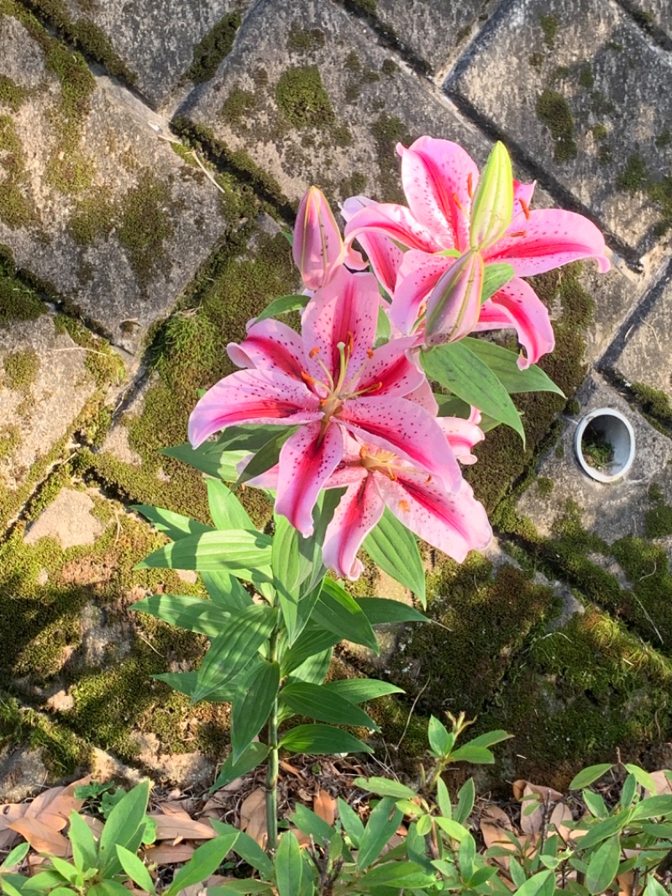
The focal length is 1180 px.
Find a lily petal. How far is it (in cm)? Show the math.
Pixel: (253, 404)
Edge pixels: (191, 413), (316, 395)
Span in pixels = sqrt((316 - 191)^2 + (413 - 395)^2) = 126 px
True span: about 7.8 cm
Depth = focal length * true span / span in pixels = 1180 * 7.8 / 126 = 73.0 cm
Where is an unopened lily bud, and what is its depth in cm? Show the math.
Pixel: (493, 200)
Edge pixels: (482, 249), (502, 144)
Span in pixels = sqrt((502 - 482)^2 + (249 - 144)^2) = 107 px
True span: about 6.4 cm
Depth = focal length * true span / span in pixels = 1180 * 6.4 / 107 = 70.6 cm
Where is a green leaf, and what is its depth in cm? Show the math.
Pixel: (216, 553)
Edge pixels: (137, 564), (270, 551)
Span in pixels = sqrt((270 - 137)^2 + (564 - 551)^2) = 134 px
True span: about 10.4 cm
Depth = focal length * true span / span in pixels = 1180 * 10.4 / 134 = 91.6 cm
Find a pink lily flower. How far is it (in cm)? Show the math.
Pixel: (328, 395)
Edge pixels: (226, 376), (435, 419)
Span in pixels = sqrt((435 - 226)^2 + (419 - 376)^2) = 213 px
True span: about 13.6 cm
Depth = focal length * true span / span in pixels = 1180 * 13.6 / 213 = 75.3 cm
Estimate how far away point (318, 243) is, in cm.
75.7
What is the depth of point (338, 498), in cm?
79.7
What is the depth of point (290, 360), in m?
0.769
